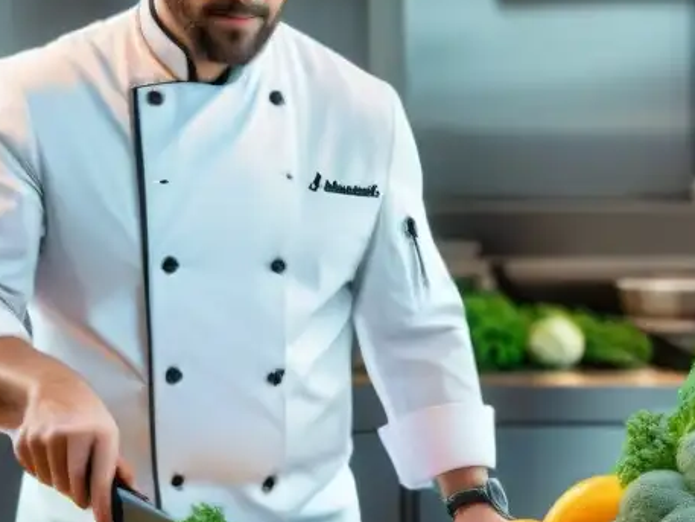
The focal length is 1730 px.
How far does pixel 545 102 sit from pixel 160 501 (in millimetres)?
2986

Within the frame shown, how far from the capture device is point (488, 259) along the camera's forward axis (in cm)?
493

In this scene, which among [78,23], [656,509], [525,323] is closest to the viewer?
[656,509]

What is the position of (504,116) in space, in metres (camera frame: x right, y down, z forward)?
(0.45, -0.41, 4.99)

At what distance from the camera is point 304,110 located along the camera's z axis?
236cm

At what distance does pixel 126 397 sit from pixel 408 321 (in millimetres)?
383

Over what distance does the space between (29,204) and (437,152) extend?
9.40 feet

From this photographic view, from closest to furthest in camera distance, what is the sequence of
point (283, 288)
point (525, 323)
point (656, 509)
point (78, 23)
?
point (656, 509), point (283, 288), point (525, 323), point (78, 23)

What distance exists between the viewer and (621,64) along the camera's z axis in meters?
5.02

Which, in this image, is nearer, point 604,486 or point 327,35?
point 604,486

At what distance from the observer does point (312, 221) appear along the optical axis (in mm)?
2283

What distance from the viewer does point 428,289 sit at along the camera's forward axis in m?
2.30

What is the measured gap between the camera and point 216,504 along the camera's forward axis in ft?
7.26

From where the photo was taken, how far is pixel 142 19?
90.9 inches

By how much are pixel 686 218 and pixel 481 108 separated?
655 millimetres

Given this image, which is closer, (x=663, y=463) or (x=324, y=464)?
(x=663, y=463)

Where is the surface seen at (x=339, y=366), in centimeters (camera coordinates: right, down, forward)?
(-1, 14, 237)

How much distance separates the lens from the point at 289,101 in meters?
2.35

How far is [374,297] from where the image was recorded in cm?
232

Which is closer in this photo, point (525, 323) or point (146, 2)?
point (146, 2)

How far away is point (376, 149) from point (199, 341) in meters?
0.36

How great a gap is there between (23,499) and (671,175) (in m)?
3.02

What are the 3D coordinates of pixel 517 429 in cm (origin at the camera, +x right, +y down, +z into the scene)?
(33, 33, 342)
